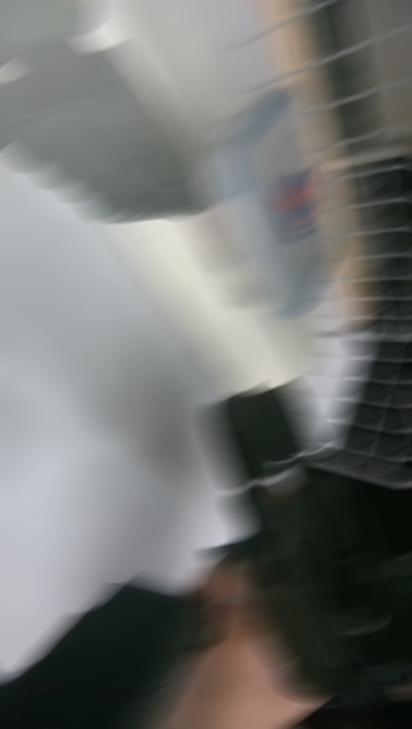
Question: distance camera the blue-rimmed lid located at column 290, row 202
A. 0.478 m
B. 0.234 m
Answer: B.

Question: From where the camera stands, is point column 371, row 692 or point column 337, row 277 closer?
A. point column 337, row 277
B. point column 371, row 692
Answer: B.

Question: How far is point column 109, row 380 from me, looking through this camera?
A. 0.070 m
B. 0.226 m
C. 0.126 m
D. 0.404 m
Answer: B.

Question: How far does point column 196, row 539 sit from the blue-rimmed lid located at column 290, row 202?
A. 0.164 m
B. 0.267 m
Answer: B.

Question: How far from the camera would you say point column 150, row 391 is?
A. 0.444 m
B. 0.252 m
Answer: B.

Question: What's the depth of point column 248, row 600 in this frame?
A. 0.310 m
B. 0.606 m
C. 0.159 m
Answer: C.

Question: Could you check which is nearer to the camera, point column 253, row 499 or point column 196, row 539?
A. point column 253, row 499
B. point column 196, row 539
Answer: A.

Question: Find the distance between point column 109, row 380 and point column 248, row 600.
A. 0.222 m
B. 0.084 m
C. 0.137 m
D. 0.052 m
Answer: C.

